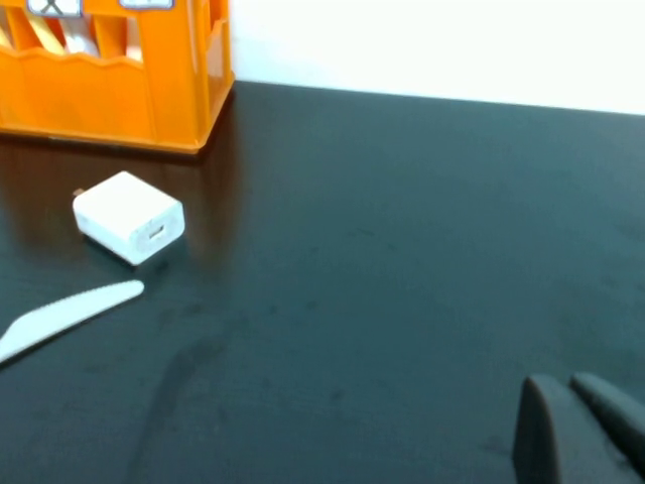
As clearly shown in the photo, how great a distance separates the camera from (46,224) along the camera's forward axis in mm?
428

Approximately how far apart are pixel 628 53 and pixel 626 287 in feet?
0.879

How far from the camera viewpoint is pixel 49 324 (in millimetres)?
362

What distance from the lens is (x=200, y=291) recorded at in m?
0.391

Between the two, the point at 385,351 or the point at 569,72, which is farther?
the point at 569,72

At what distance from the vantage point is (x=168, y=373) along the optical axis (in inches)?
13.56

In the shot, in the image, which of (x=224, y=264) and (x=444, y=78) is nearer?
(x=224, y=264)

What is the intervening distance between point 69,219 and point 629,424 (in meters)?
0.410

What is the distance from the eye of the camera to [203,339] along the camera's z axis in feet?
1.191

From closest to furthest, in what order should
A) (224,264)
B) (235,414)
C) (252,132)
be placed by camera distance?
(235,414) < (224,264) < (252,132)

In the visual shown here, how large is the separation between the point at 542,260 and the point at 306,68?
11.64 inches

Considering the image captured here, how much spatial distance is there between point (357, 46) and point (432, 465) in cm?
40.0

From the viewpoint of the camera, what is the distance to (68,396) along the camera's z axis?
330mm

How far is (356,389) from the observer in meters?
0.345

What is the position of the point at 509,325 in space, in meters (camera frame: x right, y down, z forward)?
(0.120, 0.044, 0.389)

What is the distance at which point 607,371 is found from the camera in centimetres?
36.7

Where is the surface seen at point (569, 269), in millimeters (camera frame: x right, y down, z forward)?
(174, 10, 430)

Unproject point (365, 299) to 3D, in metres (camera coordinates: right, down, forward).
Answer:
(0.029, 0.029, 0.395)

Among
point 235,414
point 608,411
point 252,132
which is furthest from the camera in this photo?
point 252,132

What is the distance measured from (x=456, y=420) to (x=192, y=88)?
30.4cm

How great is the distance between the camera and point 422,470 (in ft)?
1.026

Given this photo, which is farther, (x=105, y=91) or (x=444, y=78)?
(x=444, y=78)

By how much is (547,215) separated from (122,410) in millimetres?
336
